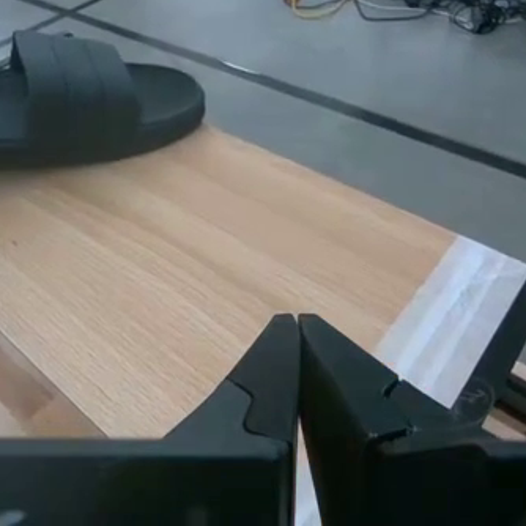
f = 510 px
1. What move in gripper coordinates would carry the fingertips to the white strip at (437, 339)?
In gripper coordinates, the offset from the fingertips to the white strip at (437, 339) is 3.0 in to the right, 2.7 in down and 4.3 in forward.
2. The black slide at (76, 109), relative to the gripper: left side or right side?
Left.
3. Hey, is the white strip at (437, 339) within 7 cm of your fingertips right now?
No
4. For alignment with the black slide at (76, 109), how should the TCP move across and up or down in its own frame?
It's 4.7 in to the left and 0.9 in up in the gripper's frame.
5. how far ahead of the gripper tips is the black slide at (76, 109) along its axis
Something like 9.4 in.
